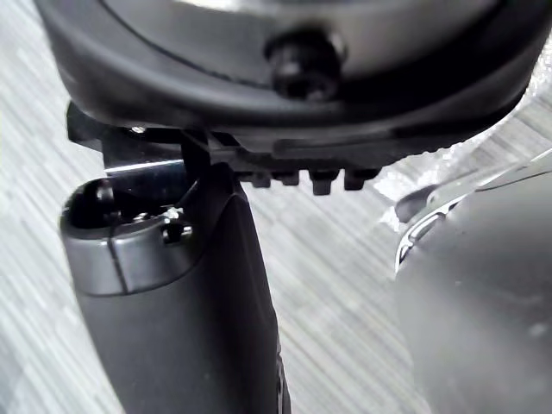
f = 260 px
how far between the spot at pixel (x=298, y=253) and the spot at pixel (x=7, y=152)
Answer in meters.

1.162

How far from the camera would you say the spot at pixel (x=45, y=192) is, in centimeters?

90.6

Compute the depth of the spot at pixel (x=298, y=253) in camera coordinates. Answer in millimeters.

618

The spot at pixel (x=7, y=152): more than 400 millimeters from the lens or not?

yes

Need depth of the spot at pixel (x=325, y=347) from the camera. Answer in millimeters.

624

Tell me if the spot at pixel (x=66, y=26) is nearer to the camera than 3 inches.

yes

